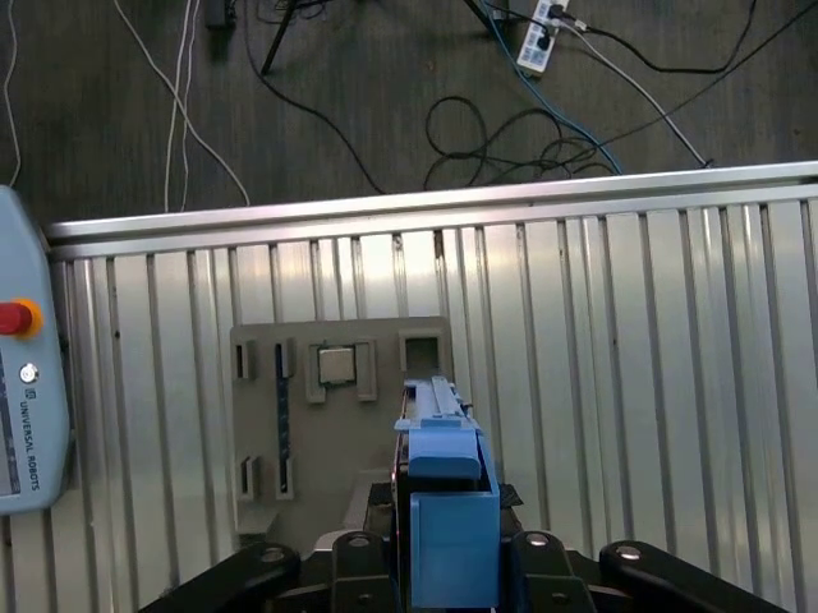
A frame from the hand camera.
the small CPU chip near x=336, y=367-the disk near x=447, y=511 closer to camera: disk
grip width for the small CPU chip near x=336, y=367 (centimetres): 3
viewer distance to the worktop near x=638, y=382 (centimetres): 49
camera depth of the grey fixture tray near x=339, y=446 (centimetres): 48
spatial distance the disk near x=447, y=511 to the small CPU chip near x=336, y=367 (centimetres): 36
